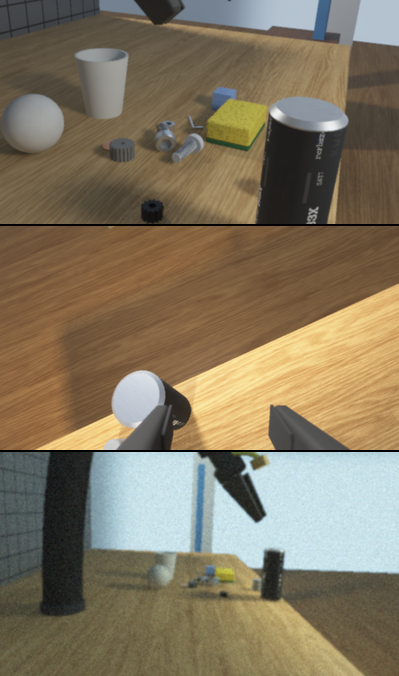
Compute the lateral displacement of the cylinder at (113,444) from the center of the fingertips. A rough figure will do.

Something like 5 inches left.

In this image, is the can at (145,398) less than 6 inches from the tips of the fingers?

yes

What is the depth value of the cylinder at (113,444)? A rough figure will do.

The camera is 11 inches from the cylinder at (113,444).

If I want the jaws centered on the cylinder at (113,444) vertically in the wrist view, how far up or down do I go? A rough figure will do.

Go 5 inches down.

